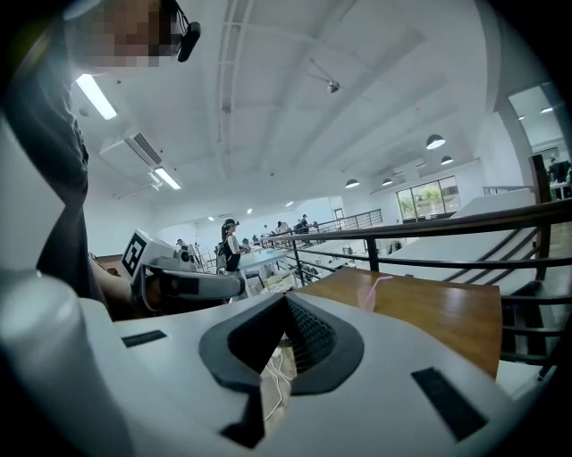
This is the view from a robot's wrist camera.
Straight-line distance, the surface at column 200, row 286 to the surface at column 281, row 148: 462cm.
Relative to the surface at column 402, row 285, the surface at column 281, row 148 is further back by 340cm.
Straight-line distance, the surface at column 351, row 162 to the surface at column 231, row 162: 494cm.
The camera is separated from the surface at column 180, row 219 by 419cm.
Measured from the camera, the surface at column 200, row 286 is 13cm away.
The distance from the camera to the surface at column 241, row 271 is 201cm.
